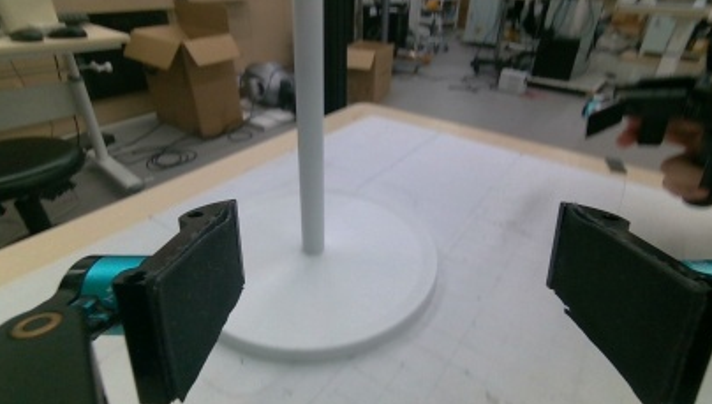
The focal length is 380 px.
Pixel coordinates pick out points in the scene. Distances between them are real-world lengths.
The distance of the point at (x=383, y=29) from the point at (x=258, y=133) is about 7.3 ft.
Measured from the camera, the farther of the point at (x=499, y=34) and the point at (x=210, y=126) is the point at (x=499, y=34).
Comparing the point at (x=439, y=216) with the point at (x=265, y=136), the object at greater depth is the point at (x=265, y=136).
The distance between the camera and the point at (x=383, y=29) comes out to 12.5 ft.
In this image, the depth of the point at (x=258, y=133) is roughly 7.4 ft.
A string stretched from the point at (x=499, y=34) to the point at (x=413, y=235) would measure 14.3 ft.
